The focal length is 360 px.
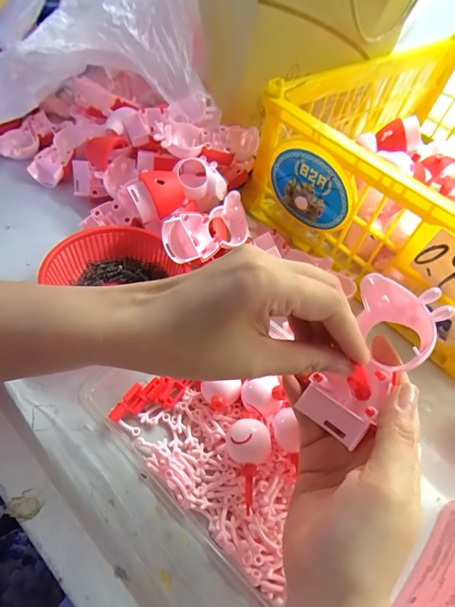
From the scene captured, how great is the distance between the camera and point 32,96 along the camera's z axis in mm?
401

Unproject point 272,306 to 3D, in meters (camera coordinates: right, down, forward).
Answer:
(0.021, 0.002, 0.170)

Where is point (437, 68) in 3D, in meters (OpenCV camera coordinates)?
(0.342, -0.382, 0.636)

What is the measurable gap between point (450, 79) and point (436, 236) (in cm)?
47.6

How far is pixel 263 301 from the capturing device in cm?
16.8

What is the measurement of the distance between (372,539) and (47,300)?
0.720ft

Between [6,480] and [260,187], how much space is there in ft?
1.37

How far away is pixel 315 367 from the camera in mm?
197

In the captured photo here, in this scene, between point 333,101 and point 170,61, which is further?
point 333,101

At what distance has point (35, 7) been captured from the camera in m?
0.45

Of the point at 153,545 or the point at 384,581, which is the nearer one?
the point at 384,581

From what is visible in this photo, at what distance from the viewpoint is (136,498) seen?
0.26 meters

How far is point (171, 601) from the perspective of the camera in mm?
225

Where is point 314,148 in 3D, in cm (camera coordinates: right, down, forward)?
(9.0, -16.1, 39.4)

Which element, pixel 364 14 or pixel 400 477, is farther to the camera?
pixel 364 14

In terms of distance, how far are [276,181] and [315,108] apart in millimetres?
108

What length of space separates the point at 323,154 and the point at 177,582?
0.40 metres

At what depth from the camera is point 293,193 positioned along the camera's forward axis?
434 millimetres

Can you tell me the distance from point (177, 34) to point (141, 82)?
6.42 inches

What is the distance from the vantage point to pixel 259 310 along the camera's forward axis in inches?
6.70

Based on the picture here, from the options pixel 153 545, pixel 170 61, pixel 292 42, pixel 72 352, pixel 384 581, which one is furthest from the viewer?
pixel 292 42

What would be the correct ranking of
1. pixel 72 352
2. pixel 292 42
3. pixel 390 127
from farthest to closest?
pixel 390 127, pixel 292 42, pixel 72 352

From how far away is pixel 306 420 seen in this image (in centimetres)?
23.4
